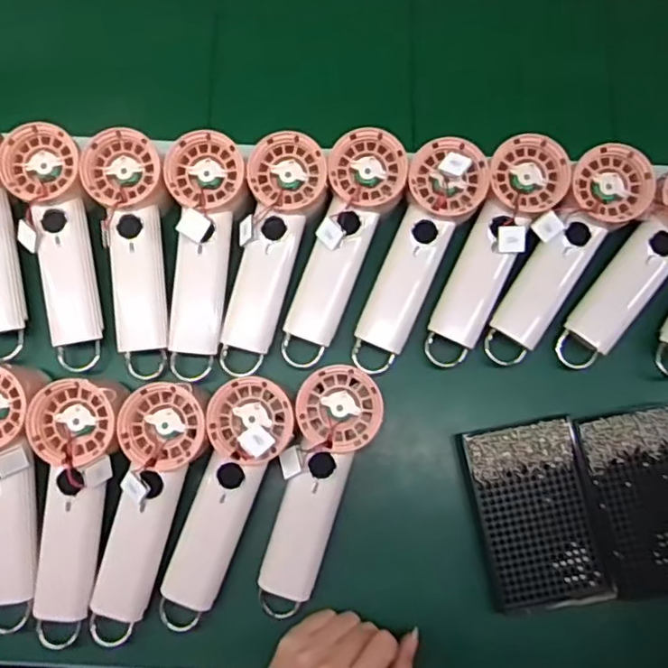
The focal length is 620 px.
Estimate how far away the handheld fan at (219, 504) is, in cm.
45.3
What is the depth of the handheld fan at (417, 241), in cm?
50.3
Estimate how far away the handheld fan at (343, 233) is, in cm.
49.9
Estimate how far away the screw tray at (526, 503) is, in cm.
48.2
